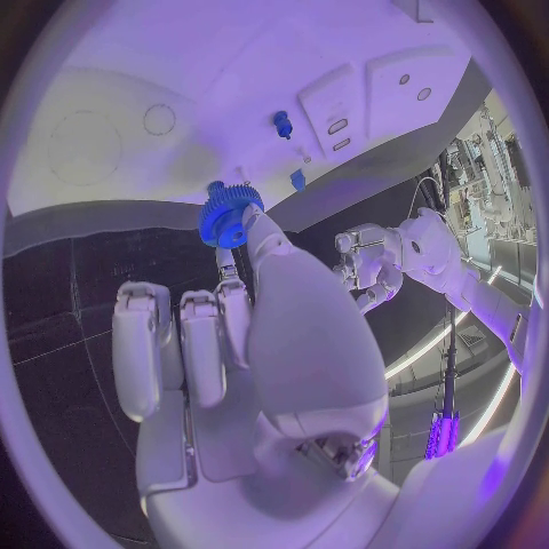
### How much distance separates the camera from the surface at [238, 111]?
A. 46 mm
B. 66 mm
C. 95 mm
C

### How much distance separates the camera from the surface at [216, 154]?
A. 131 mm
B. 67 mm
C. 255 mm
A

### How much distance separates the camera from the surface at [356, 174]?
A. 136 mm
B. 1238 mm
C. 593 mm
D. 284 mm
D

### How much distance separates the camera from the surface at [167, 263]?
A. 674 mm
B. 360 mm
A

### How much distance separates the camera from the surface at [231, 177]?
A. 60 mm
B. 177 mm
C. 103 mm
B

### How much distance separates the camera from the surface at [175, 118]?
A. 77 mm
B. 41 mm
A

